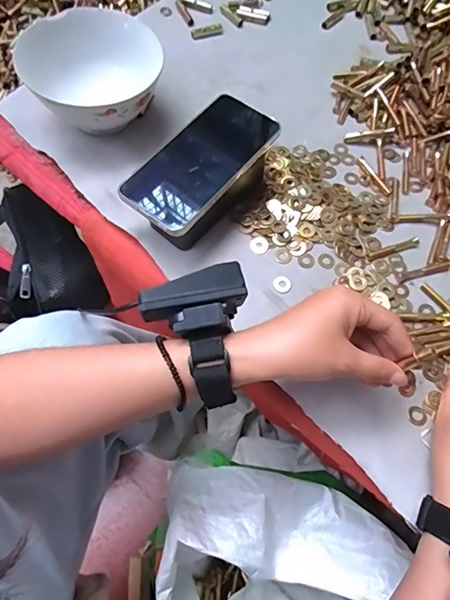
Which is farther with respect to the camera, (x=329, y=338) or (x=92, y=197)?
(x=92, y=197)

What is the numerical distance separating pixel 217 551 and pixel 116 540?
42.8cm

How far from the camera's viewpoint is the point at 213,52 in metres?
0.559

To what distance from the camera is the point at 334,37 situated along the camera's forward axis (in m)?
0.578

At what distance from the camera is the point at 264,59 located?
0.560 m

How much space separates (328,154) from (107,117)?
24.5cm

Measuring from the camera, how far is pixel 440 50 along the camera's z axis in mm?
510

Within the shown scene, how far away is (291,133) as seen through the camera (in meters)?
0.500

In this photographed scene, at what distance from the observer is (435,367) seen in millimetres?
380

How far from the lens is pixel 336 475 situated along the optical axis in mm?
568

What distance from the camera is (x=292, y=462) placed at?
0.583m

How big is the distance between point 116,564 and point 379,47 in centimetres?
90.4

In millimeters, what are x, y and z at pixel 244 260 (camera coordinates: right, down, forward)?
(20, -40, 425)

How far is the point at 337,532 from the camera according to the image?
470 mm

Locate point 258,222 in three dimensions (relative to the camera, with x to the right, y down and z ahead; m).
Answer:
(0.035, -0.080, 0.438)

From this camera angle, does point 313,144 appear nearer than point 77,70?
No

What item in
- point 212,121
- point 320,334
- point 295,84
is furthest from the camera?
point 295,84

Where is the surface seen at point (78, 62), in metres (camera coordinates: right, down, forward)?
(-0.154, -0.249, 0.445)

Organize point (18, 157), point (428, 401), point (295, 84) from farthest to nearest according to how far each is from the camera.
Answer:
1. point (295, 84)
2. point (18, 157)
3. point (428, 401)

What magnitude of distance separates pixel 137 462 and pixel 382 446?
568 mm

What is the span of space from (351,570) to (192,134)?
0.479 m

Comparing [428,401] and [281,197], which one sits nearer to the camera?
[428,401]

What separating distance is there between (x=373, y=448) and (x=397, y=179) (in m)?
0.295
